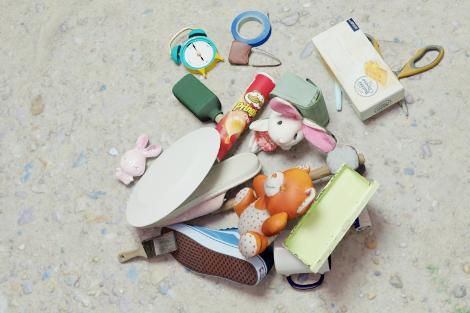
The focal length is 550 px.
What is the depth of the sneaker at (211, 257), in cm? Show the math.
Edges: (161, 231), (273, 259)
Physical size across the line of sight ≈ 22.4 cm
Apparent size = sqrt((273 - 161)^2 + (259 - 231)^2) = 115 px
Distance from the camera = focal length * physical size / apparent size = 550 * 22.4 / 115 = 107.1 cm
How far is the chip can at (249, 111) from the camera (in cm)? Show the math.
Edges: (275, 81), (216, 160)
Physical size across the line of sight ≈ 20.6 cm
Apparent size = sqrt((275 - 216)^2 + (160 - 81)^2) = 99 px
Distance from the camera = focal length * physical size / apparent size = 550 * 20.6 / 99 = 114.4 cm
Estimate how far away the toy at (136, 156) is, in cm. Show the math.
Edges: (157, 144), (124, 184)
Physical size across the line of sight ≈ 11.1 cm
Apparent size = sqrt((157 - 124)^2 + (184 - 144)^2) = 52 px
Distance from the camera = focal length * physical size / apparent size = 550 * 11.1 / 52 = 117.4 cm
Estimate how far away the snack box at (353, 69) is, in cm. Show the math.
Edges: (332, 26), (386, 109)
Physical size across the line of sight ≈ 20.9 cm
Apparent size = sqrt((386 - 332)^2 + (109 - 26)^2) = 99 px
Distance from the camera = focal length * physical size / apparent size = 550 * 20.9 / 99 = 116.1 cm
